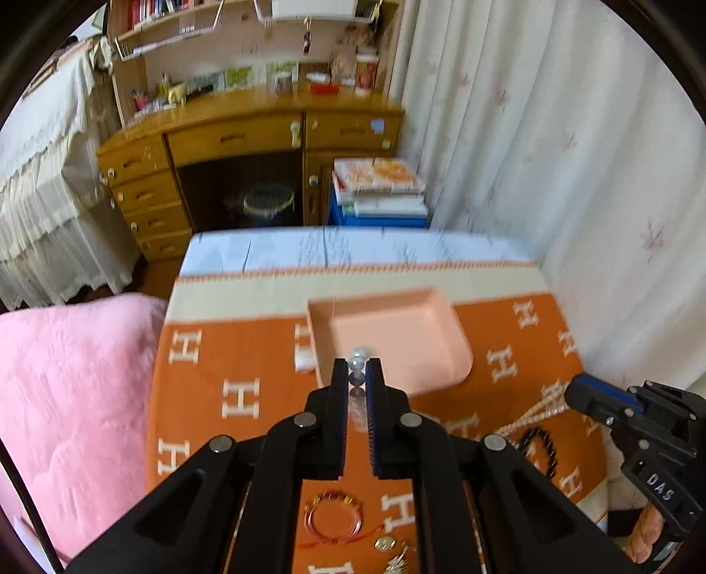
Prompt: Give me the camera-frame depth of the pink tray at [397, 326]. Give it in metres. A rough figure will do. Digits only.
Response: 0.36

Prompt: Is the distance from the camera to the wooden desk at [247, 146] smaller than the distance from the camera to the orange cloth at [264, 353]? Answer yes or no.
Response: no

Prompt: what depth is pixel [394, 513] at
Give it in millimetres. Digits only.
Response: 226

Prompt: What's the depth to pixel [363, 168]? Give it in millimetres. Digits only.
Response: 779

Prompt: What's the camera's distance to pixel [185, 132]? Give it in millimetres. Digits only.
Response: 664

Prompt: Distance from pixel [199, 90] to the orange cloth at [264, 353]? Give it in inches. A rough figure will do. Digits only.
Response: 51

